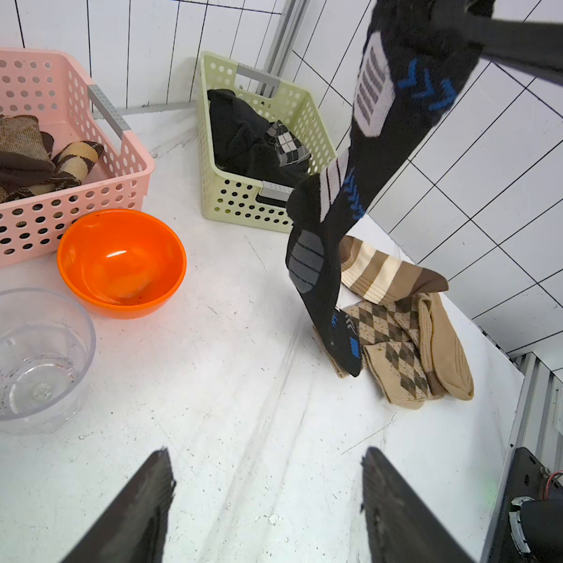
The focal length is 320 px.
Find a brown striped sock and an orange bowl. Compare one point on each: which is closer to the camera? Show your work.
Brown striped sock: pixel (382, 278), depth ≈ 46.5 cm
Orange bowl: pixel (123, 256), depth ≈ 33.5 cm
Comparison: 33.5 < 46.5
Answer: orange bowl
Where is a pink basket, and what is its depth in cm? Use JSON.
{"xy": [35, 85], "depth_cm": 38.4}
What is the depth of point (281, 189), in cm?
40.1
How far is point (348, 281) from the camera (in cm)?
46.7
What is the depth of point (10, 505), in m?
0.22
